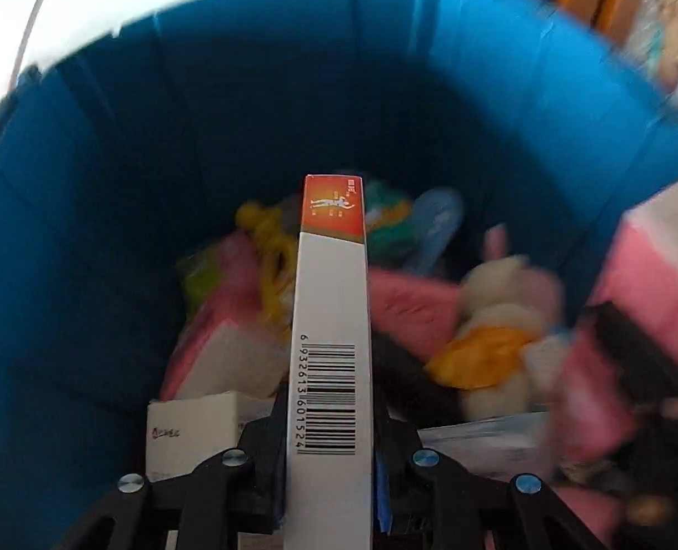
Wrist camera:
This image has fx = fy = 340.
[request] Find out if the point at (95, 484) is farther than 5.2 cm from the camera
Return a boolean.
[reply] True
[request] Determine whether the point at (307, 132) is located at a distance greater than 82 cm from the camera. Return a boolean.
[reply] False
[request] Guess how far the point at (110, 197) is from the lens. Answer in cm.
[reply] 26.8 cm
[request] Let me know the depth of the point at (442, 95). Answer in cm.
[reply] 28.9 cm
